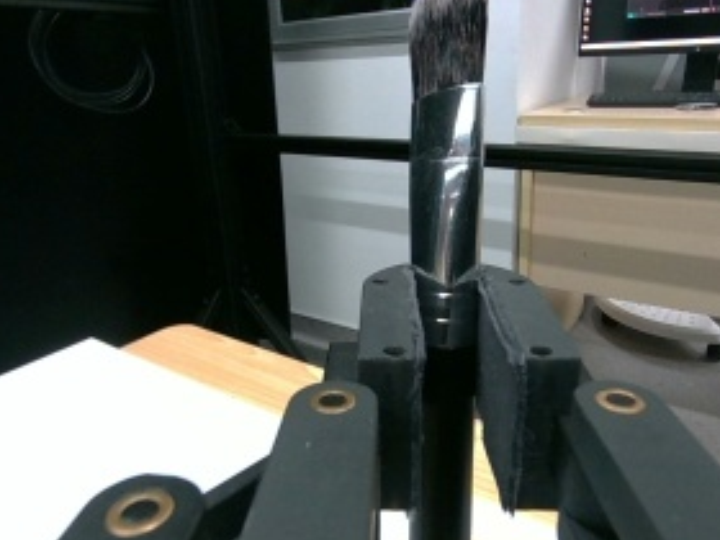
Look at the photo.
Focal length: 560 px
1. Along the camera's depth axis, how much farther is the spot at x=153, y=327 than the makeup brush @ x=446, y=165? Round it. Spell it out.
Five feet
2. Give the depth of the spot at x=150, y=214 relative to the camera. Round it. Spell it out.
Five feet
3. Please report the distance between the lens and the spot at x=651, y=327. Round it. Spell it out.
Five feet
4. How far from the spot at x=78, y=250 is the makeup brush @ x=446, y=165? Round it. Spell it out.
Five feet
